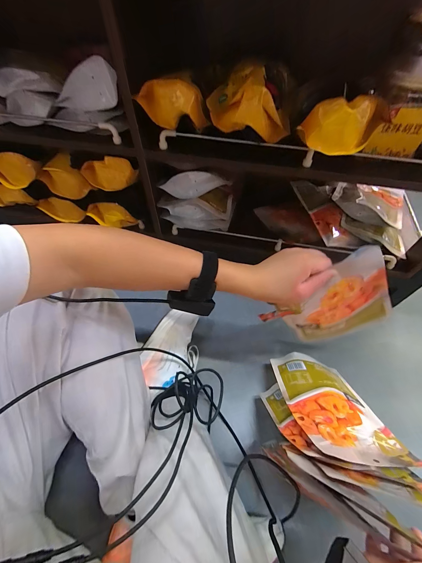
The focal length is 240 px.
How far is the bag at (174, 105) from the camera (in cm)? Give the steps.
Endpoints: (135, 100), (203, 100)
Actual size ≈ 10.4 cm
Size in pixels = 203 − 135 = 68 px
Depth = focal length × actual size / size in pixels = 240 × 10.4 / 68 = 36.7 cm
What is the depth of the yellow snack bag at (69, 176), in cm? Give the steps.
Endpoints: (48, 161), (83, 197)
Actual size ≈ 10.9 cm
Size in pixels = √((83 − 48)² + (197 − 161)²) = 50 px
Depth = focal length × actual size / size in pixels = 240 × 10.9 / 50 = 52.3 cm
